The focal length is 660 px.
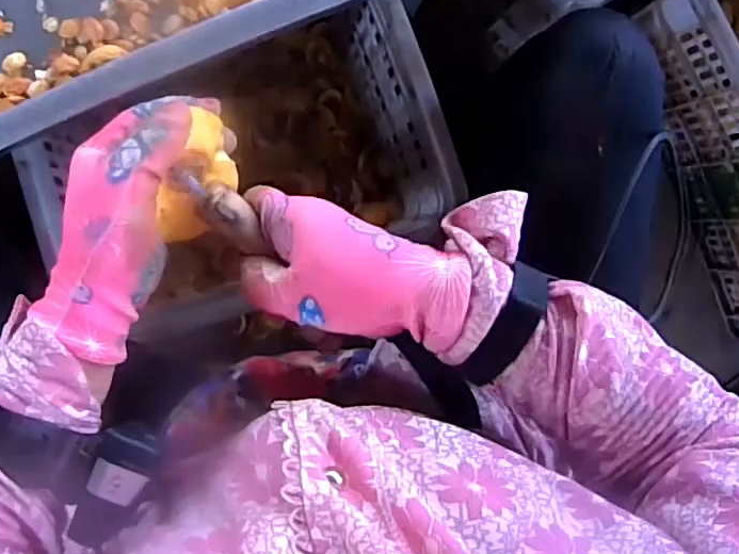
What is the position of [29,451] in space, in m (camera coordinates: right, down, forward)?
(-0.160, 0.092, 0.283)

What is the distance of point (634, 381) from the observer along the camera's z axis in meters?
0.321

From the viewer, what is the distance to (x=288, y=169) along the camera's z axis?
2.401ft

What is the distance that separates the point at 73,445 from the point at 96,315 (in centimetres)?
7.2

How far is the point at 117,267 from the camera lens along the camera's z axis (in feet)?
0.957

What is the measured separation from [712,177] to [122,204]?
822mm

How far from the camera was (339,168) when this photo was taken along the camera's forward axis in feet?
2.428

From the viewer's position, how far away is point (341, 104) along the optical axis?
2.450 ft

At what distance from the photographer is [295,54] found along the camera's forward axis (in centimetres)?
78.7

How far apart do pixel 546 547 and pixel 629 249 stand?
0.229 m

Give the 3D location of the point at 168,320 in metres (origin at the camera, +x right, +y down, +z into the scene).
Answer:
(-0.162, 0.037, 0.516)

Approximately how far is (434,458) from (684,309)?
0.815 m

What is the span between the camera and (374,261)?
317 mm

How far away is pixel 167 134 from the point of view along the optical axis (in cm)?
30.3

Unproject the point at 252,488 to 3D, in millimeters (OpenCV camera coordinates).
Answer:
(-50, 99, 291)

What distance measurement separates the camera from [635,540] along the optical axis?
9.98 inches
